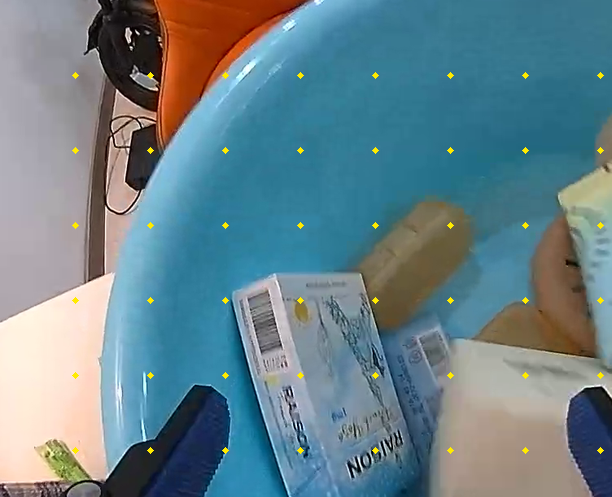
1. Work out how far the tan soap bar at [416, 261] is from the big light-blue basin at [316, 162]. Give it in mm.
roughly 59 mm
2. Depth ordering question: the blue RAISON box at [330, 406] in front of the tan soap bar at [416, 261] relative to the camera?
yes
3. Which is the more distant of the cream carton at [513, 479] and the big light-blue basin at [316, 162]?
the big light-blue basin
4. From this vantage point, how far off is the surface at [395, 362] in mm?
roughly 197 mm
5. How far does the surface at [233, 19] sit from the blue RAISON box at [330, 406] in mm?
roughly 666 mm
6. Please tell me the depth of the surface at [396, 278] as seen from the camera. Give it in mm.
roughly 197 mm
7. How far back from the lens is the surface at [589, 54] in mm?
roughly 165 mm
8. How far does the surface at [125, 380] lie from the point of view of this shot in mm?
roughly 130 mm
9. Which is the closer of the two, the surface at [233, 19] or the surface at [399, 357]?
the surface at [399, 357]
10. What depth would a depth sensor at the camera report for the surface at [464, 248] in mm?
roughly 213 mm
